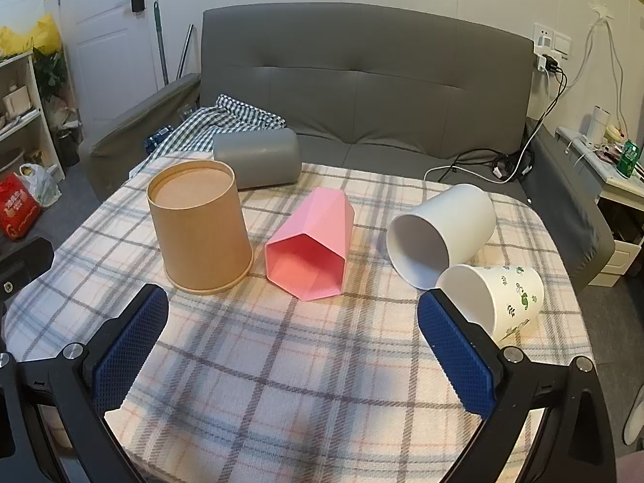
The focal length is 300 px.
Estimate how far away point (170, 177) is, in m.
0.242
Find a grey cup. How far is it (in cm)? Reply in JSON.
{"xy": [258, 159], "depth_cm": 34.0}
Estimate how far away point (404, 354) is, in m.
0.193
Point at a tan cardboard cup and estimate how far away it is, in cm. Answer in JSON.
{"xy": [199, 227], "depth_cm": 21.0}
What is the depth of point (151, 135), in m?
0.896
